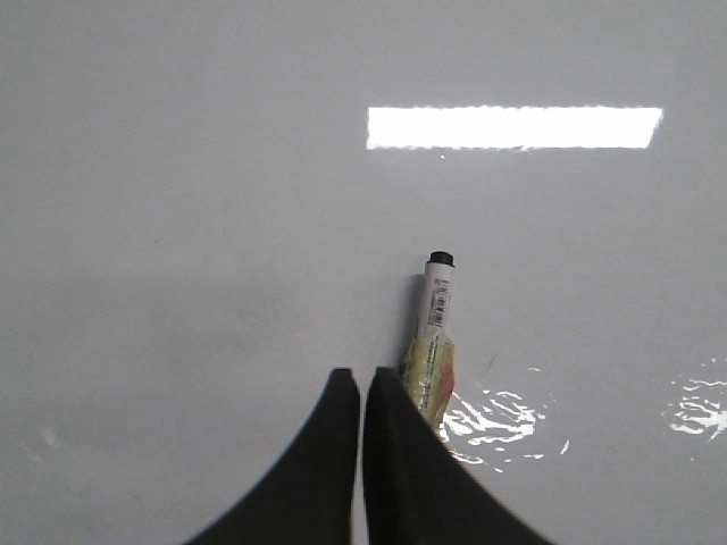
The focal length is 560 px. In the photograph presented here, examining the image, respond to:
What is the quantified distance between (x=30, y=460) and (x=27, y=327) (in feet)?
0.219

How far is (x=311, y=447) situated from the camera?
8.2 centimetres

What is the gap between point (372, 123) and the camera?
1.130 ft

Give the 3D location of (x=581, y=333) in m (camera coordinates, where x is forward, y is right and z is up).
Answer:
(0.330, 0.127, -0.049)

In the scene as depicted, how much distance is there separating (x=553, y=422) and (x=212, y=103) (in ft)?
0.889

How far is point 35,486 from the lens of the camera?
28.1 centimetres

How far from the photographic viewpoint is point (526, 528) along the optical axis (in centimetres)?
6.4

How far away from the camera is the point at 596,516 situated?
1.018 ft

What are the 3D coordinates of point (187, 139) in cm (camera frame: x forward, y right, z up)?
(33.0, -10.3, 6.5)

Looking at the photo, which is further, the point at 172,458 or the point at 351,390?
the point at 172,458

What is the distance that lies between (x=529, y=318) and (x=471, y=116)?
0.424 feet

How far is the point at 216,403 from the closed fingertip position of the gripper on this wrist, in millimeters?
206

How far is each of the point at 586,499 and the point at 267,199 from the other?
0.245m

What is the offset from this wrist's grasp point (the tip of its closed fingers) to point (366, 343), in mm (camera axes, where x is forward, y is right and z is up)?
(201, 2, -20)

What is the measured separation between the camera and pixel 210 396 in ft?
0.988

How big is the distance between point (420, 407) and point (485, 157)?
158mm

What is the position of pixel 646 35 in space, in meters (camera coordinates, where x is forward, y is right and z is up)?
(0.372, 0.186, 0.141)

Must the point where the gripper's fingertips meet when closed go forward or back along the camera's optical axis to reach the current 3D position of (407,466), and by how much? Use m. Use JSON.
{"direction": "back", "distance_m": 0.038}

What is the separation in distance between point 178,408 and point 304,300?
8.7 centimetres

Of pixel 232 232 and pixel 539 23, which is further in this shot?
pixel 539 23

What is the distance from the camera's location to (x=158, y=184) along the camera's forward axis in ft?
1.057

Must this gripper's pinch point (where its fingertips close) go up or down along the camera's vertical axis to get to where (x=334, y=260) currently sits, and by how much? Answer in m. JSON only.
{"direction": "up", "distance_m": 0.027}

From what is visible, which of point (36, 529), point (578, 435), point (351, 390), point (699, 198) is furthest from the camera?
point (699, 198)

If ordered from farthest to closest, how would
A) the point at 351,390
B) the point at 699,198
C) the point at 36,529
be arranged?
the point at 699,198
the point at 36,529
the point at 351,390

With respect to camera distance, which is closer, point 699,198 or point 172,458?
point 172,458

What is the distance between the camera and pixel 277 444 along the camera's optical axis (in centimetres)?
30.0

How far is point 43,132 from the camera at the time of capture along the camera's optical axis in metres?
0.320
